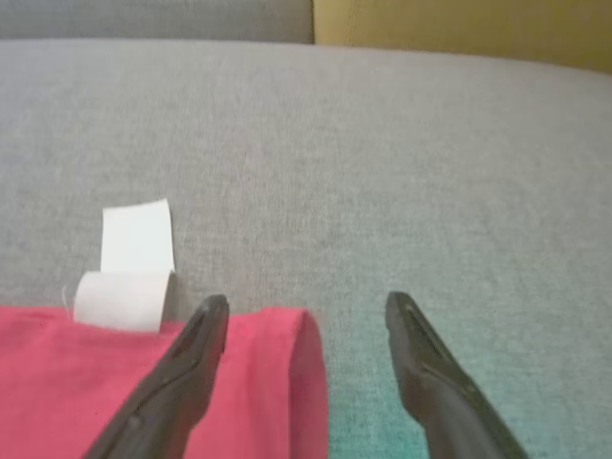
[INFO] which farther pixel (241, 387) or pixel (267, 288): pixel (267, 288)
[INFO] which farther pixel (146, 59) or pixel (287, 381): pixel (146, 59)
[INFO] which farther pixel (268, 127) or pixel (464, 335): pixel (268, 127)
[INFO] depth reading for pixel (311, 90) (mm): 227
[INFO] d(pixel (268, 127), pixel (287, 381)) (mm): 130
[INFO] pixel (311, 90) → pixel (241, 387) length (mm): 171
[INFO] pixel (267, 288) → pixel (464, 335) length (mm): 72
